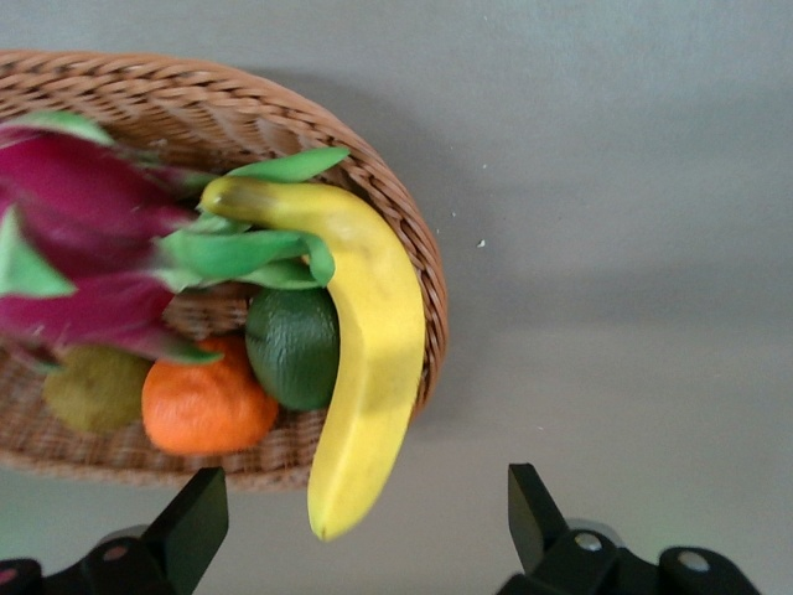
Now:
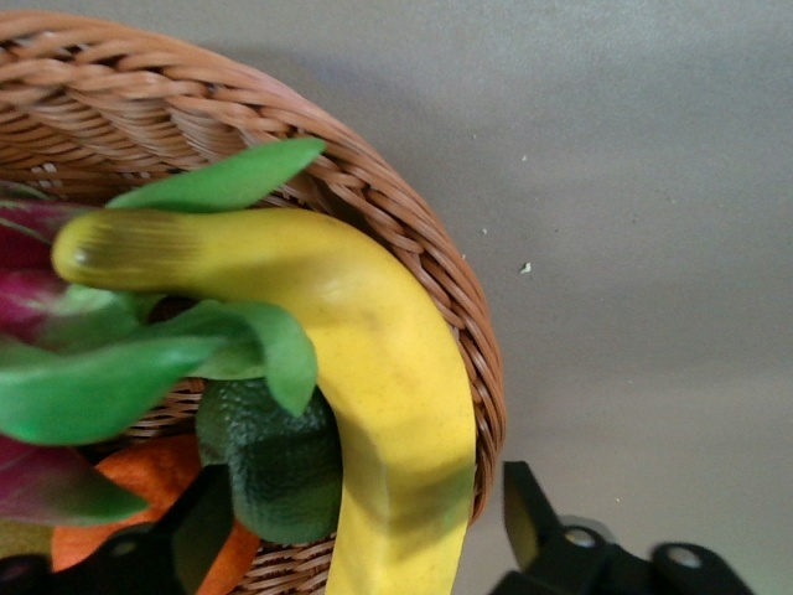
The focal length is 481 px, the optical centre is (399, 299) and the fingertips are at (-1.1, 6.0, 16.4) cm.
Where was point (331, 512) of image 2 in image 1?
[328, 386]
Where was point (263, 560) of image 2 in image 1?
[276, 433]
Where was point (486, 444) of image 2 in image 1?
[434, 352]
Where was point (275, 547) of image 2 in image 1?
[286, 421]
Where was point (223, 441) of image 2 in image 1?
[266, 329]
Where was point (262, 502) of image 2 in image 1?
[286, 373]
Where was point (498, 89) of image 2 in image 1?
[470, 117]
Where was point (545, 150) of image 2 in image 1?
[500, 162]
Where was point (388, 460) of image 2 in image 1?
[369, 340]
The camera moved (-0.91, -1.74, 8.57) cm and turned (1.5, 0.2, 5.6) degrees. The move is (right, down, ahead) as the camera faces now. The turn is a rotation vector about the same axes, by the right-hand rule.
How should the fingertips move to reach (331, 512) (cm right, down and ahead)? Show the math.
In image 1: (328, 386)
Lens distortion: small
Without the rotation = (328, 386) rotated by (-1.5, -0.2, -5.6) degrees = (335, 406)
Disparity in y = 406 − 512 = -106 px
Pixels from centre = 406 − 299 = 107 px
Depth = (focal length × move down − pixels from centre × move ahead) / disparity = (481 × (-1.74) − 107 × 8.57) / (-106) = (-836.94 − 916.99) / (-106) = -1753.93 / (-106) = 16.5 cm
Right of the camera = (x − centre x) × depth / focal length = (331 − 399) × 16.5 / 481 = -2.3 cm
Down from the camera = (y − centre y) × depth / focal length = (512 − 299) × 16.5 / 481 = 7.3 cm
From the fingertips = (right, down, depth) − fingertips = (-2.3, 7.3, 16.5) − (-1.1, 6.0, 16.4) = (-1.2, 1.3, 0.1) cm
If I closed now, would that point be between the fingertips? maybe
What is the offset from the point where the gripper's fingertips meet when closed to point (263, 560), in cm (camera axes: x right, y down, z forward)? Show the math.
In image 1: (276, 433)
Lens distortion: small
Without the rotation = (276, 433) rotated by (-1.5, -0.2, -5.6) degrees = (288, 458)
Disparity in y = 458 − 560 = -102 px
Pixels from centre = 458 − 299 = 159 px
Depth = (focal length × move down − pixels from centre × move ahead) / disparity = (481 × (-1.74) − 159 × 8.57) / (-102) = (-836.94 − 1362.63) / (-102) = -2199.57 / (-102) = 21.6 cm
Right of the camera ≈ -6.2 cm
Down from the camera ≈ 11.9 cm
From the fingertips = (right, down, depth) − fingertips = (-6.2, 11.9, 21.6) − (-1.1, 6.0, 16.4) = (-5.1, 5.9, 5.2) cm
If I closed now, would that point be between the fingertips? no
